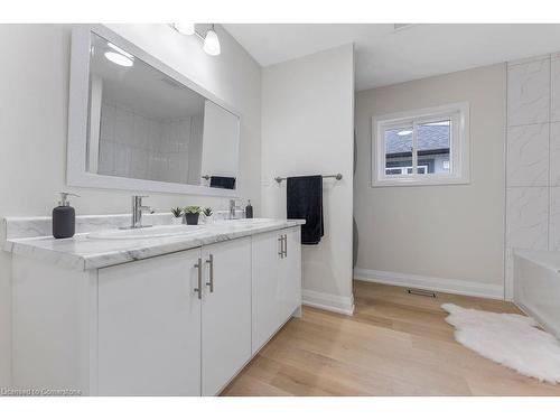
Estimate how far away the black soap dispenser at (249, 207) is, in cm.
202.7
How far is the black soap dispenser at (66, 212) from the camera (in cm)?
84.6
